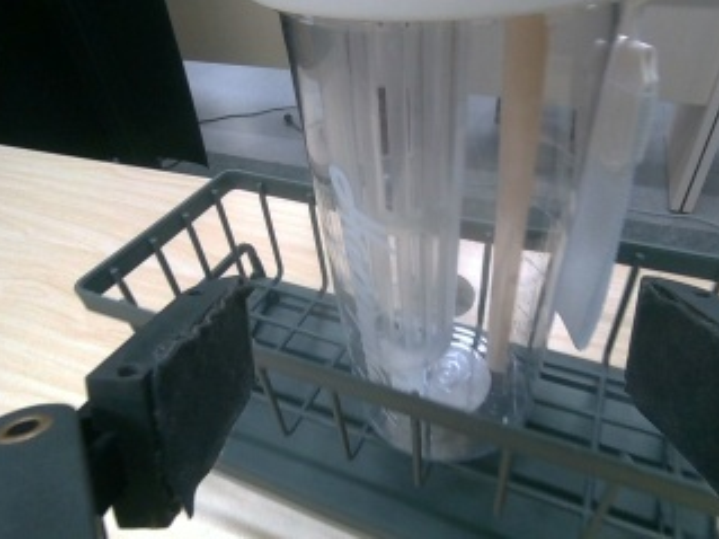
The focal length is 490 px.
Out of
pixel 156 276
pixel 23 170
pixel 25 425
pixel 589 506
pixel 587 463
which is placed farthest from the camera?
pixel 23 170

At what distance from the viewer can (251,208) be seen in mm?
407

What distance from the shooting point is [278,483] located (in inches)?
8.39

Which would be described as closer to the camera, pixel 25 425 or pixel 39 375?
pixel 25 425

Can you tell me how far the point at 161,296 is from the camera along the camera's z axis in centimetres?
33.5

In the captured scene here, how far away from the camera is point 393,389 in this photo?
13.7 cm

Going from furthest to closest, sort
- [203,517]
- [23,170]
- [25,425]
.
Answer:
[23,170], [203,517], [25,425]

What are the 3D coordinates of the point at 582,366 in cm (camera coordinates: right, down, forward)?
(9.8, 4.3, 20.8)

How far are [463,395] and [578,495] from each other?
0.089 m

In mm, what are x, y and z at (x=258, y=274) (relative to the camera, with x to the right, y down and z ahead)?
(-55, 2, 275)

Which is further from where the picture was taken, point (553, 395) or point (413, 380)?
point (553, 395)

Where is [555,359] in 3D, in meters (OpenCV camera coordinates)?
(0.088, 0.040, 0.213)

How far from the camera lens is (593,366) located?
0.207 m

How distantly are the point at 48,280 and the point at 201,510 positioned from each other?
225 mm

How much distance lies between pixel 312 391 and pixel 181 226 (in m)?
0.094

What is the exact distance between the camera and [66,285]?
1.157ft

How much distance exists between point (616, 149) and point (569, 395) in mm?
115

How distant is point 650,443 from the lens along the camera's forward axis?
0.607 feet

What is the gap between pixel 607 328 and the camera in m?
0.278

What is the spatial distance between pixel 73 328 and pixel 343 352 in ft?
0.631

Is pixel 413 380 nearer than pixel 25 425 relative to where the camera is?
No

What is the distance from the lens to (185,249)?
0.372 metres
